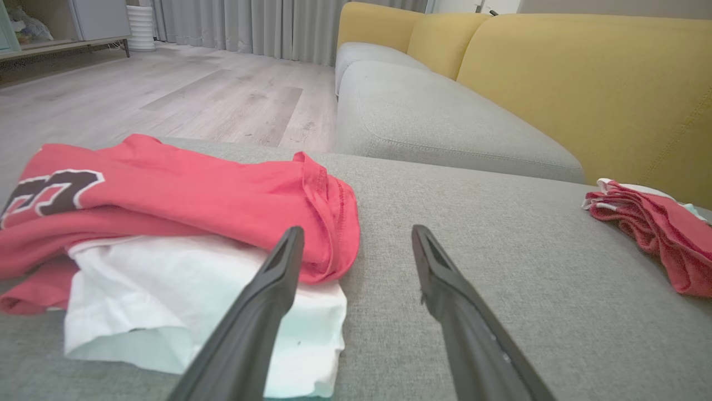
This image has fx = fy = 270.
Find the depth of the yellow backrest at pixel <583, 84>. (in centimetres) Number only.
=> 70.8
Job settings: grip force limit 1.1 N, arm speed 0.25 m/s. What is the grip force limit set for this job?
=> The grip force limit is 1.1 N.
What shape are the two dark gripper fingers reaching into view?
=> They are long and slim, narrowing towards their rounded tips.
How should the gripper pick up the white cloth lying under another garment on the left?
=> Lift the red garment off it first, then pinch a loose fold of the white cloth gently.
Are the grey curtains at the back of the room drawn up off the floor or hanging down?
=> Hanging down
